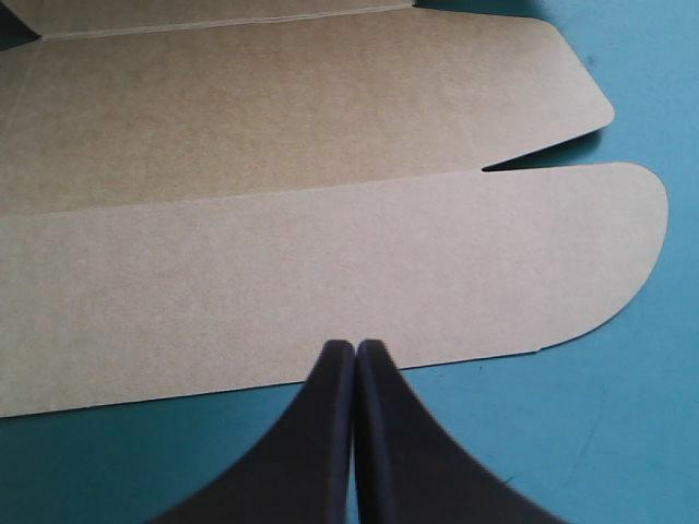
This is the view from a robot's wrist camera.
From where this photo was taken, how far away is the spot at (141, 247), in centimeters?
Depth: 28.3 centimeters.
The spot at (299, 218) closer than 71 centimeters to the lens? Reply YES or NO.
YES
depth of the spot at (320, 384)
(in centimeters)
Around 9.6 centimeters.
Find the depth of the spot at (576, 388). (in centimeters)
That's 24.4 centimeters.
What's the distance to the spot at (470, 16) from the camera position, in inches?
Its depth is about 15.6 inches.
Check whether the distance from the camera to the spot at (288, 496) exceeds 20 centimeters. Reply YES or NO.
NO
